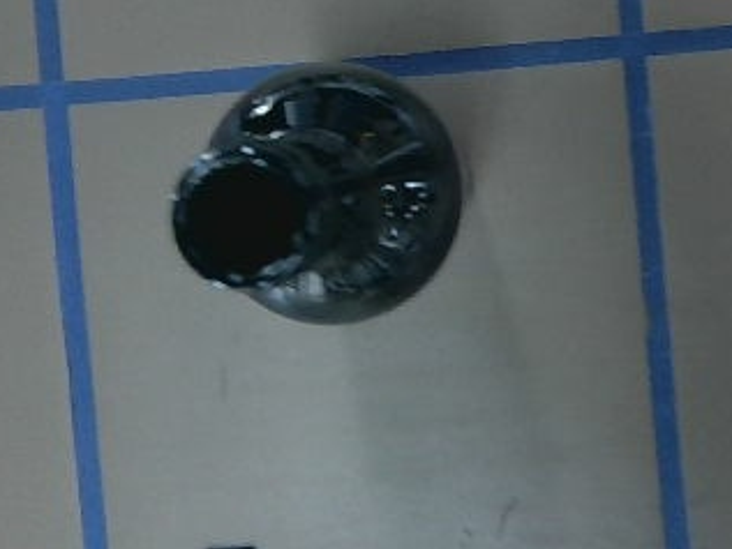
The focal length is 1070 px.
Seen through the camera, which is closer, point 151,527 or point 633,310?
point 633,310

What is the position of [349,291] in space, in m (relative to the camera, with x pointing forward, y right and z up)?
(0.300, -0.004, -0.005)

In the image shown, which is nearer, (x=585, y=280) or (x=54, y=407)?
(x=585, y=280)

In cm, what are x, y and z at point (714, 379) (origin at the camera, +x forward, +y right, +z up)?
(43.5, 14.4, -4.4)

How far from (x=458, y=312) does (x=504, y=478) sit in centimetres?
7.2

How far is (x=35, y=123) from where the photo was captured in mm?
458

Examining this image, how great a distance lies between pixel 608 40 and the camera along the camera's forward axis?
0.426 meters

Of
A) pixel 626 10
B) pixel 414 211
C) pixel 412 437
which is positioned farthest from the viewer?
pixel 412 437

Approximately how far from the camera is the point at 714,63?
0.421m

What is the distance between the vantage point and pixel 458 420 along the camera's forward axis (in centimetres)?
45.0

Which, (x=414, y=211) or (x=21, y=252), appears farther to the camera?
(x=21, y=252)

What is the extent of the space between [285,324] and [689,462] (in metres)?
0.178

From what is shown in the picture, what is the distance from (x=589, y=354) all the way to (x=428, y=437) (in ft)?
0.248

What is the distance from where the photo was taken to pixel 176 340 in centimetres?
46.0

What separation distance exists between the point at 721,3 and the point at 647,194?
0.085 metres

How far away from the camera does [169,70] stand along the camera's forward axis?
0.449 m

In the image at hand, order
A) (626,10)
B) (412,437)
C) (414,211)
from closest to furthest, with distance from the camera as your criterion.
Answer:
1. (414,211)
2. (626,10)
3. (412,437)

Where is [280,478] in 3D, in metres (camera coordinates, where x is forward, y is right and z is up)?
(0.461, -0.035, -0.084)

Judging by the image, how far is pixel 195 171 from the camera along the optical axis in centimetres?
20.3

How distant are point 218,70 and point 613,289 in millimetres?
187

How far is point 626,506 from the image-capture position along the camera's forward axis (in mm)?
445

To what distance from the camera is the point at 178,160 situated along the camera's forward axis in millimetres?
452

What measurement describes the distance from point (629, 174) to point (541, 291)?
0.061m
